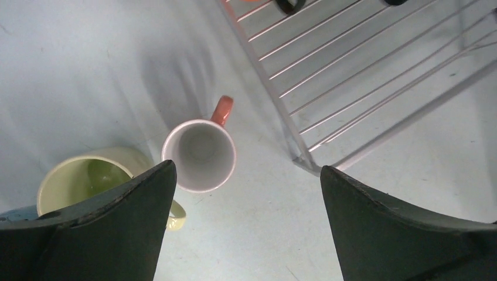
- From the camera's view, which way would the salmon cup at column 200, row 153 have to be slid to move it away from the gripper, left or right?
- left
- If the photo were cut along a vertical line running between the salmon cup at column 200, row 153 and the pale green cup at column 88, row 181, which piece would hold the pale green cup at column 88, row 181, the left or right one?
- left
